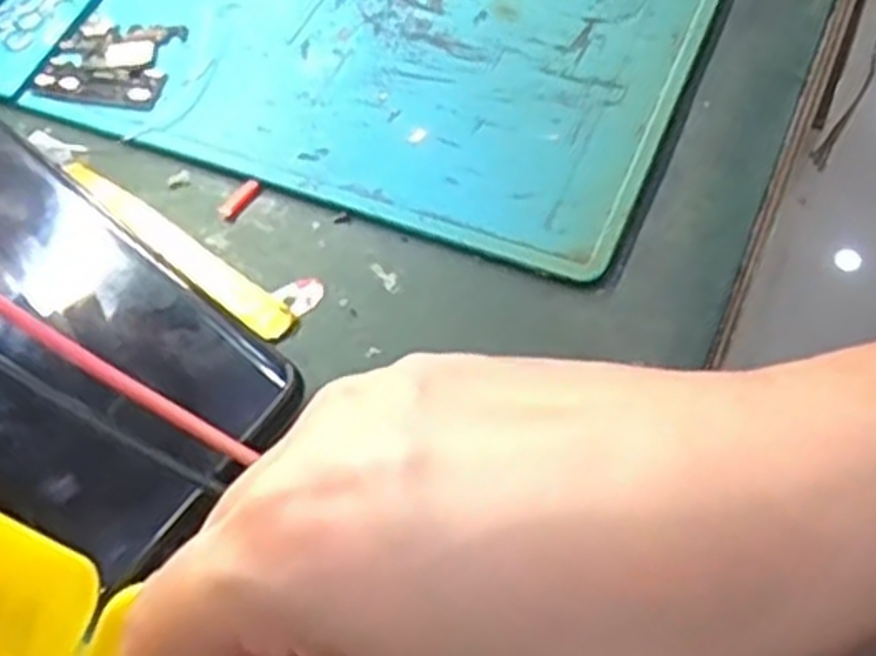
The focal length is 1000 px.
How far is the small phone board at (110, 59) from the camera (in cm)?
34.1
